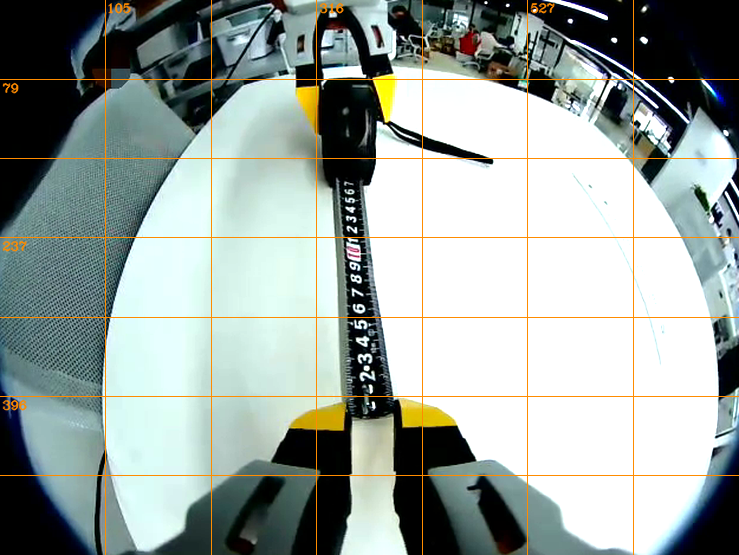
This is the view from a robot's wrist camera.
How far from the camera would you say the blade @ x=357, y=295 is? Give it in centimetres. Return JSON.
{"answer_cm": 14.9}
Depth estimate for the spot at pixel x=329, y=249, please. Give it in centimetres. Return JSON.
{"answer_cm": 17.3}
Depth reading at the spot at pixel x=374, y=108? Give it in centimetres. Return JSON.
{"answer_cm": 16.1}
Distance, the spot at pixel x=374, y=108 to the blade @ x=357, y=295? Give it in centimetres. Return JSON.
{"answer_cm": 14.2}
